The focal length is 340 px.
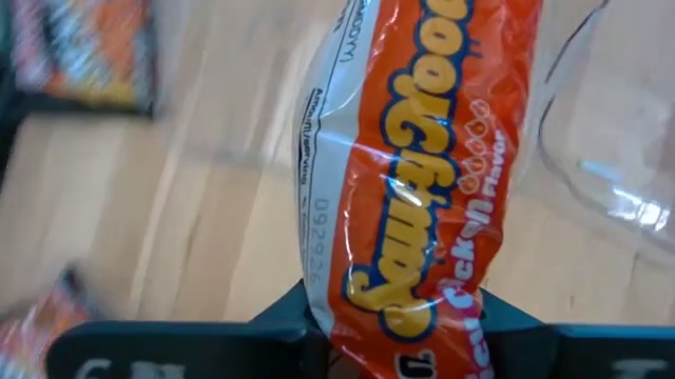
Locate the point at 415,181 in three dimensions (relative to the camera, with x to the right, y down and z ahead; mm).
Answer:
(14, -2, 62)

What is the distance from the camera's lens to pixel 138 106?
31.3 centimetres

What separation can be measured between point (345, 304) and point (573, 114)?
0.372 meters

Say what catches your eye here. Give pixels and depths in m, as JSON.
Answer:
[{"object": "orange-red packet", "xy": [392, 322], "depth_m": 0.059}]

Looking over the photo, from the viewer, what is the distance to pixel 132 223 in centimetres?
32.5

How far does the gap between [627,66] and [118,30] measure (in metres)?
0.486

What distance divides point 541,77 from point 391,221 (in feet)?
1.171

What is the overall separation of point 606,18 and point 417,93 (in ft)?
1.331

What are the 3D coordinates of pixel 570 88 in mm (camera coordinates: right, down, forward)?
(229, -104, 338)

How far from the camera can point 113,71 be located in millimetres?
301

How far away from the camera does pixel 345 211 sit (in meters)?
0.064

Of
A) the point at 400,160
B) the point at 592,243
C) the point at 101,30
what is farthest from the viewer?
the point at 592,243

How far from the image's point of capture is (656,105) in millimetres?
339

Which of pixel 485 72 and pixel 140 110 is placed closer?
pixel 485 72

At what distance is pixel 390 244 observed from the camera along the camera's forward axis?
0.061 metres

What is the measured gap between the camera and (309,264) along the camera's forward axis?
6.7 centimetres

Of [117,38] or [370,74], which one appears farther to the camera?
[117,38]

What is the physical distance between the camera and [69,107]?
1.008 ft
